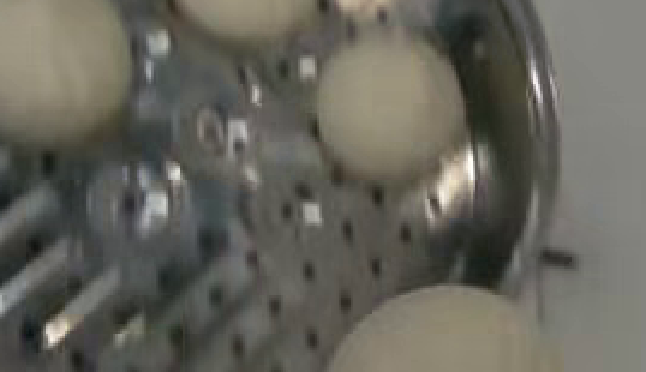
Report the point-to-point distance between pixel column 195, row 229 and pixel column 438, row 87. In millimeters, please. Roughly is fine. Digits only.
Answer:
133
Report the point-to-point distance between pixel column 539, row 162 and pixel column 467, row 121. In millimeters, please. Roughly is fine. Digits only.
Answer:
56
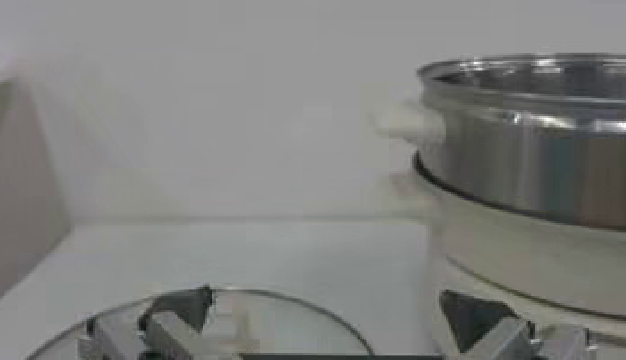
Report the point-to-point distance between pixel column 591, row 95 and pixel column 170, row 52. In millimeters, please. Roughly is fine. Digits only.
Answer:
469
Report the point-to-point distance between pixel column 336, row 34 and pixel column 186, row 20. In millimeters, please. Roughly is fine. Digits only.
Answer:
181
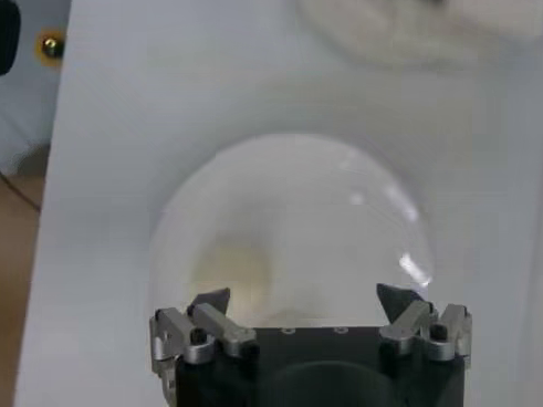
Report the point-to-point distance between pixel column 271, row 92 and pixel column 176, row 72. In millimeters, please. Roughly is fine. Digits only.
Answer:
101
Report the point-to-point distance between pixel column 354, row 187 and pixel column 239, row 129. In millimeters, please. Roughly is fine. Digits only.
Answer:
140
